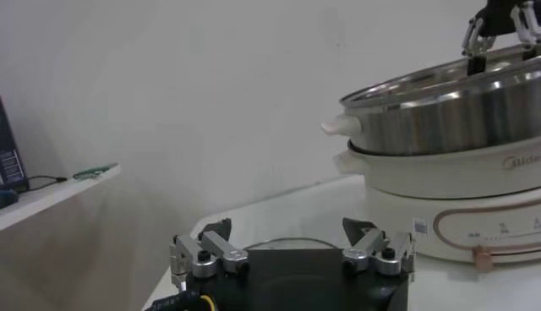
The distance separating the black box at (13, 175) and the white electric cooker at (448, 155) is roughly 904 millimeters.
